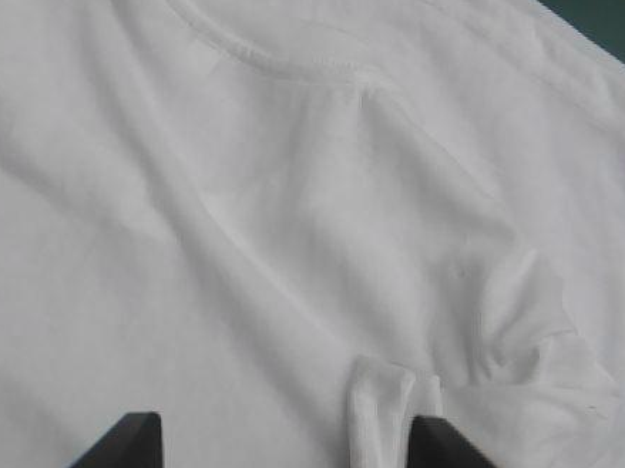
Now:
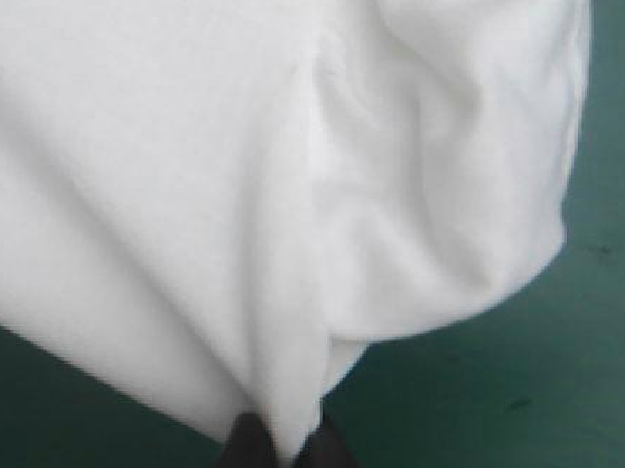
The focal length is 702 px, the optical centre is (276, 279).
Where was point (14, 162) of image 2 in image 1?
out of view
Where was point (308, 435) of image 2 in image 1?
on the gripper
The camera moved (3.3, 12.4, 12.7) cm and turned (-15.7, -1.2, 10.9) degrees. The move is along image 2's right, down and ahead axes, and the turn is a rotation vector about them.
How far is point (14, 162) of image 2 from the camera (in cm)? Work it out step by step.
Same point in image 1: out of view, so can't triangulate
Depth by eye ≈ 15.7 cm
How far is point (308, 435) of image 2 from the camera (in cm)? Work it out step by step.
Same point in image 1: it moves with the camera, so can't triangulate
Depth by eye ≈ 10.8 cm
